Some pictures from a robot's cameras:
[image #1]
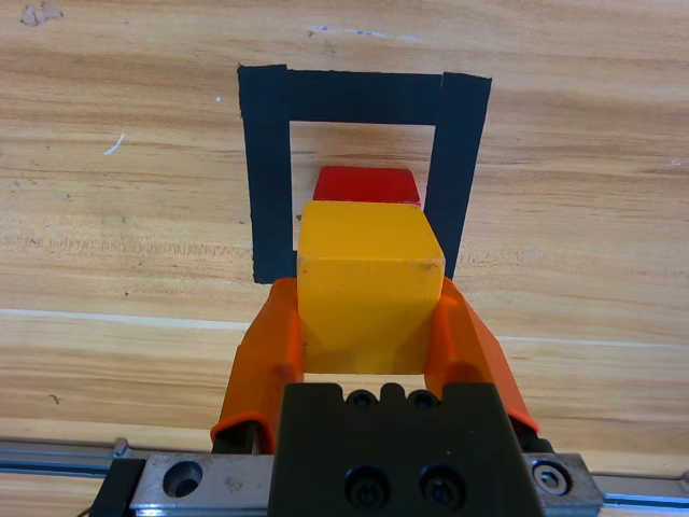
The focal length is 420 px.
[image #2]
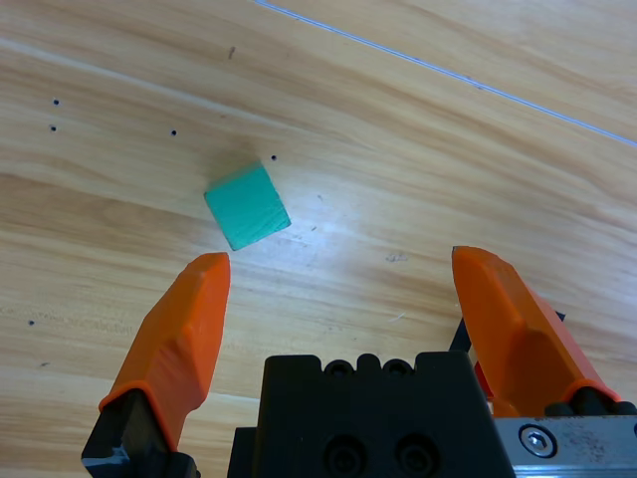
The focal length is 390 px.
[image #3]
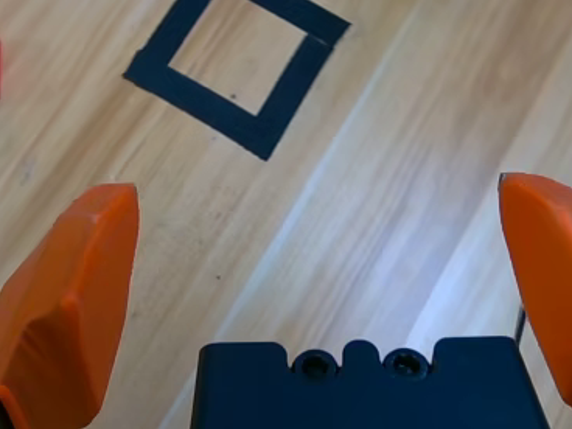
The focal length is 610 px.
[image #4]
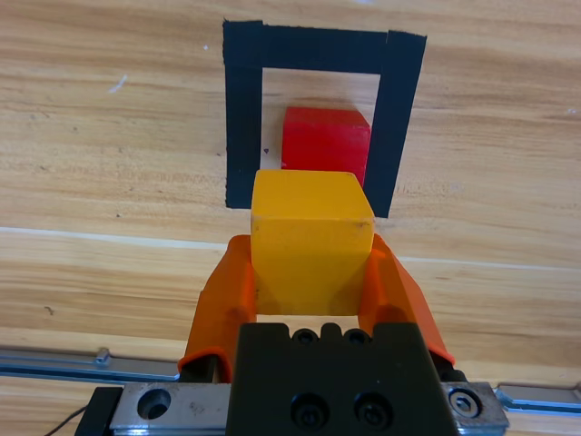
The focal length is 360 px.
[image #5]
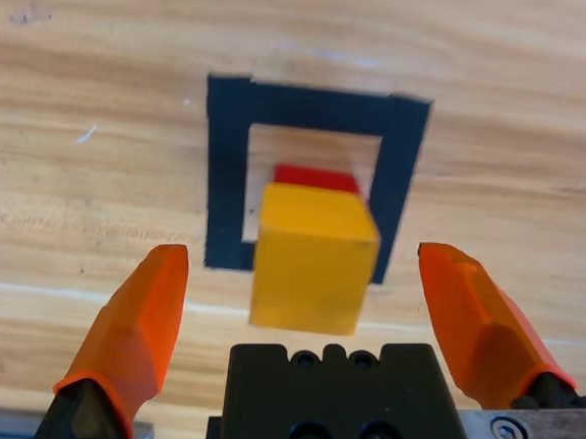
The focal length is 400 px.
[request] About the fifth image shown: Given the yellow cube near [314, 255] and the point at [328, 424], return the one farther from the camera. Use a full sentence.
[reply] Of the two, the yellow cube near [314, 255] and the point at [328, 424], the farther is the yellow cube near [314, 255].
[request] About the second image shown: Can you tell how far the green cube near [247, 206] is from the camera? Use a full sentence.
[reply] The distance between the camera and the green cube near [247, 206] comes out to 24 cm.
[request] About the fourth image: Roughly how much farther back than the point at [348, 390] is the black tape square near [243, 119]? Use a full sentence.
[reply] The extra depth of the black tape square near [243, 119] over the point at [348, 390] is 13 cm.
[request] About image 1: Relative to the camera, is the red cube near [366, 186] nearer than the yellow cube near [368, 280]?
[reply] Nope
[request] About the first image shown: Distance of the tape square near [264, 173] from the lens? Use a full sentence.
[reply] The z-distance from the camera to the tape square near [264, 173] is 19 cm.
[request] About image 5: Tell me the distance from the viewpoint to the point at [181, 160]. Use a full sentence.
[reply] From where the picture was taken, the point at [181, 160] is about 20 cm away.
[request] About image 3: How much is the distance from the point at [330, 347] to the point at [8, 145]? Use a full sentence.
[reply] The real-world distance between the point at [330, 347] and the point at [8, 145] is approximately 22 cm.
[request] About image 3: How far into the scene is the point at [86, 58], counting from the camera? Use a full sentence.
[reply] From the lens, the point at [86, 58] is about 37 cm away.
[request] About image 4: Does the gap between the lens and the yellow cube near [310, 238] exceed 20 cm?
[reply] Nope
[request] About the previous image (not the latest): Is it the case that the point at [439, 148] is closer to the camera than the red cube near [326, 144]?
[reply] Nope
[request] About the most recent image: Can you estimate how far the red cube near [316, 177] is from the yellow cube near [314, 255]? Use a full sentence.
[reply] In the real scene, the yellow cube near [314, 255] and the red cube near [316, 177] are separated by 8 cm, point to point.
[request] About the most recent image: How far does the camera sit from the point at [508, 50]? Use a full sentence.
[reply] The picture puts the point at [508, 50] at a depth of 17 cm.
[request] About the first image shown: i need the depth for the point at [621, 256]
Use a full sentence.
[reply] The camera sees the point at [621, 256] at a depth of 21 cm.
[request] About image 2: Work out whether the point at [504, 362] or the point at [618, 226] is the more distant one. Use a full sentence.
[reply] Comparing the point at [504, 362] with the point at [618, 226], the object at greater depth is the point at [618, 226].
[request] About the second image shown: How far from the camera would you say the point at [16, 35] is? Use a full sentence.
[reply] The depth of the point at [16, 35] is 22 cm.
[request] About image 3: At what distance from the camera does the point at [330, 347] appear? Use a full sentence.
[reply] By my estimate, the point at [330, 347] is 34 cm from the camera.
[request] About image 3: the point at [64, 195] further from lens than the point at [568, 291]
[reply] Yep
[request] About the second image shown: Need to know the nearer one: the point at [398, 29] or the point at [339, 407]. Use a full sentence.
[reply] Checking the point at [398, 29] against the point at [339, 407], the one with less depth is the point at [339, 407].
